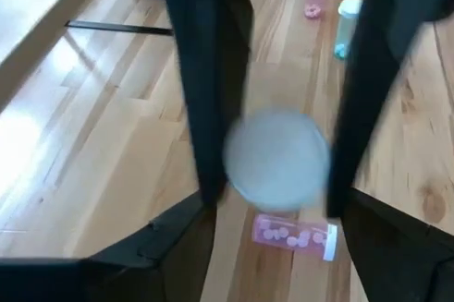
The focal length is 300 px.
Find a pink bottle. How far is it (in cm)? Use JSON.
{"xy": [305, 237], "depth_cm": 23.7}
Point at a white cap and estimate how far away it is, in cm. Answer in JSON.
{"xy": [350, 5], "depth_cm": 30.0}
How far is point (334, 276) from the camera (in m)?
0.227
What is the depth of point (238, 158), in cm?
9.1
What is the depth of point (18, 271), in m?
0.034
